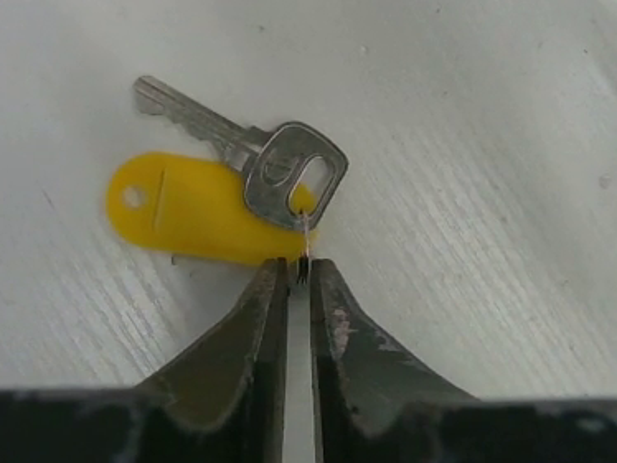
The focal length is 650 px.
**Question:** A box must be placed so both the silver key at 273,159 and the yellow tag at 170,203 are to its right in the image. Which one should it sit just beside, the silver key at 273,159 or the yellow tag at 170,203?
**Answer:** the yellow tag

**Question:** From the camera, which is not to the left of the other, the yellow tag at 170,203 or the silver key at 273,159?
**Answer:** the silver key

